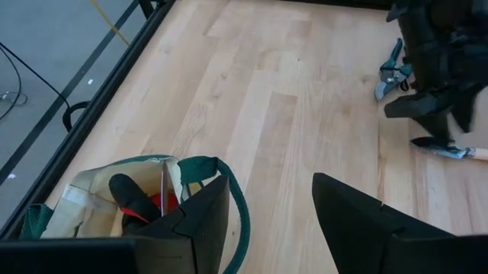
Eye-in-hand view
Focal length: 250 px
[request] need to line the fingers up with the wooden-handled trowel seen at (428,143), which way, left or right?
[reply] right
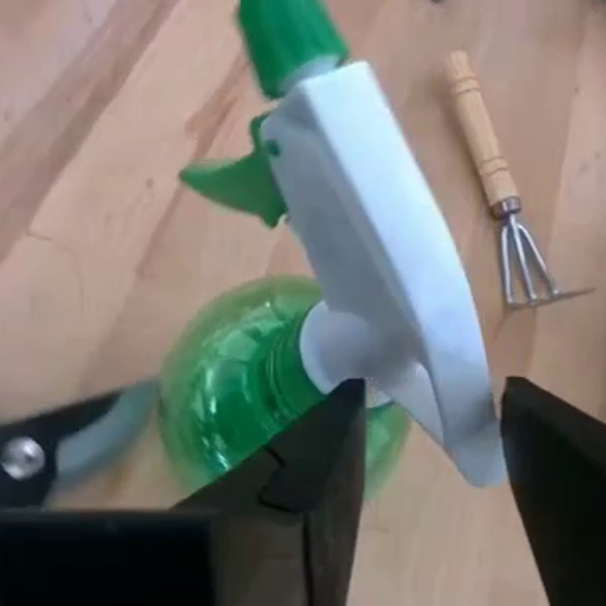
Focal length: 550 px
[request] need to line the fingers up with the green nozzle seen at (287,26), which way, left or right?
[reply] left
